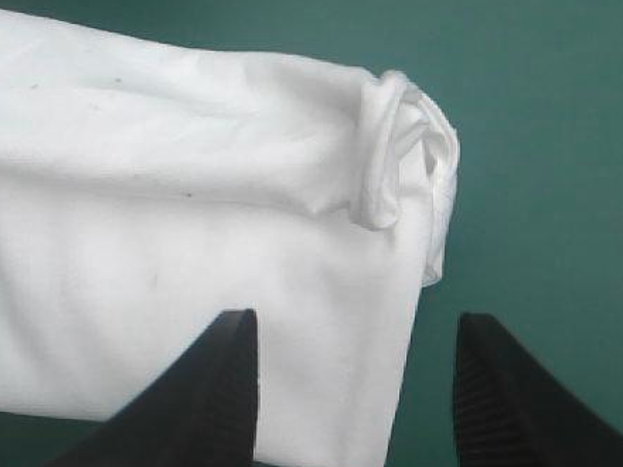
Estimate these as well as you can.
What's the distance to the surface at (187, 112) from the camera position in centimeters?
25.9
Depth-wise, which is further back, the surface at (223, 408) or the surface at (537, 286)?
surface at (537, 286)
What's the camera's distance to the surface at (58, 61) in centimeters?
25.6
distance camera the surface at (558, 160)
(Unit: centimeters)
25.8
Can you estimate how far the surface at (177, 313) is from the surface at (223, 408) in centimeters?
17.7
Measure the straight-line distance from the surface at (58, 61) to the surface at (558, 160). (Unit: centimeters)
18.7
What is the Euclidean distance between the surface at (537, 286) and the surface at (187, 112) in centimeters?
14.6
